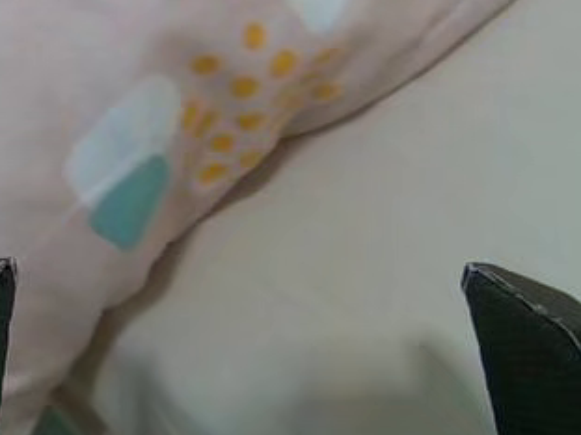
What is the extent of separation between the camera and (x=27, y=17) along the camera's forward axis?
0.17m

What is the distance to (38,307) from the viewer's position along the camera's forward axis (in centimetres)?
19.7

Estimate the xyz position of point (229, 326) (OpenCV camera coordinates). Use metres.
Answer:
(-0.018, 0.033, 0.228)

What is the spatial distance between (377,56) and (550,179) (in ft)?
0.21

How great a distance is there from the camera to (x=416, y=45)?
10.25 inches

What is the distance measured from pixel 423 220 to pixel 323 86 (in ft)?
0.17

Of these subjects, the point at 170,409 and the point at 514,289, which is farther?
the point at 170,409

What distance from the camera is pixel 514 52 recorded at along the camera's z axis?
0.826ft

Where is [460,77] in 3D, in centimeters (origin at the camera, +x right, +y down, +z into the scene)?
(5.4, -4.6, 25.3)

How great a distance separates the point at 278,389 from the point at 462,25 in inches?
5.46

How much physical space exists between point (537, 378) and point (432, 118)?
15.9 cm

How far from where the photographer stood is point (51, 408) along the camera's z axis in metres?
0.24

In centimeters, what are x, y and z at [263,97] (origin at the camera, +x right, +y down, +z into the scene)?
(-0.8, -3.5, 21.8)

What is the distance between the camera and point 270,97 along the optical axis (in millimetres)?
220

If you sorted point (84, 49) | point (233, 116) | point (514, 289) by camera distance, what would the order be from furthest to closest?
point (233, 116) → point (84, 49) → point (514, 289)

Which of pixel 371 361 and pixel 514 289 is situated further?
pixel 371 361

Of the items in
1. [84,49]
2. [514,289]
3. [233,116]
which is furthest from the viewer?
[233,116]

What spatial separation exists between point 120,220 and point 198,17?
58 mm

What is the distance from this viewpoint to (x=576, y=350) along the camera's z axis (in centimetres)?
9.0

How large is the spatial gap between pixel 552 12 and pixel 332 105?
78 millimetres

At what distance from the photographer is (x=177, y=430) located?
217 millimetres

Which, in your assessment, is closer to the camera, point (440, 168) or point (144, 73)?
point (144, 73)

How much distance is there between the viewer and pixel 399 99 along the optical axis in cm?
25.5
